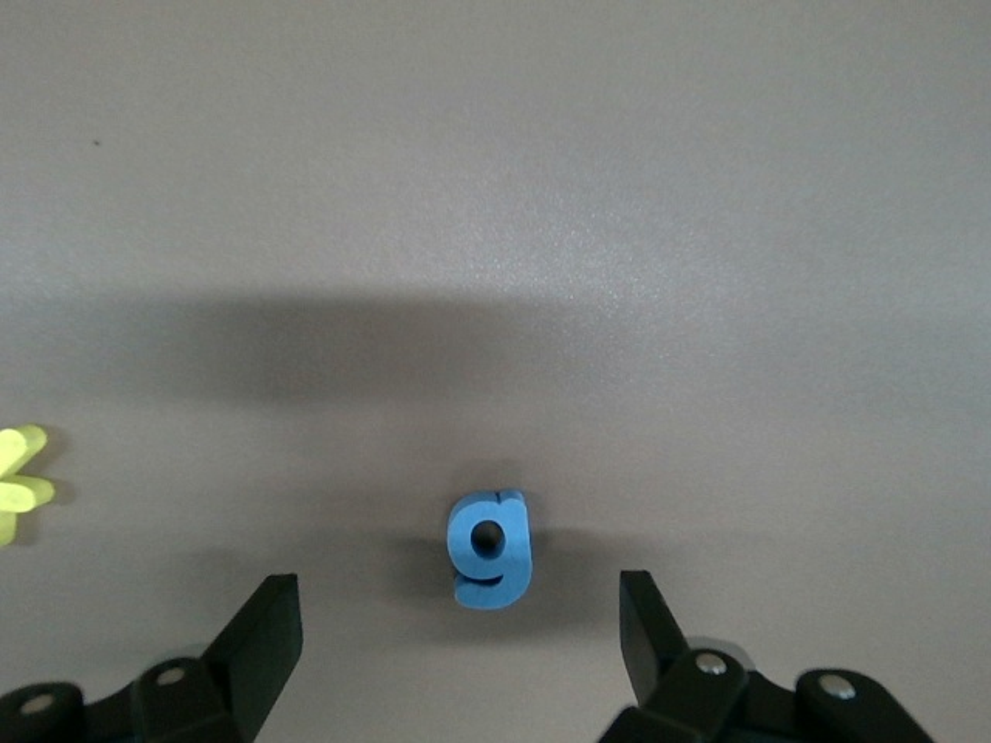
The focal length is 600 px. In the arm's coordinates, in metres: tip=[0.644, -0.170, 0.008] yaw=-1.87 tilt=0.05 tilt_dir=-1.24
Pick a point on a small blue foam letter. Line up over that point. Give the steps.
Small blue foam letter: at (486, 525)
Going straight down, the gripper lands at: (459, 580)
Gap right in the picture ≈ 0.008 m
Gap up in the picture ≈ 0.014 m
Picture right, in the arm's axes = (cos(yaw), sin(yaw)) = (cos(-1.87), sin(-1.87)) = (-0.295, -0.956)
Picture up, in the arm's axes = (-sin(yaw), cos(yaw)) = (0.956, -0.295)
Move = gap right * picture right + gap up * picture up = 0.008 * (-0.295, -0.956) + 0.014 * (0.956, -0.295) = (0.011, -0.012) m
New position = tip + move = (0.644, -0.170) + (0.011, -0.012) = (0.655, -0.182) m
Distance to move = sqrt(0.011^2 + (-0.012)^2) = 0.016 m
Already lined up (within 0.02 m)? 0.016 < 0.02, so yes
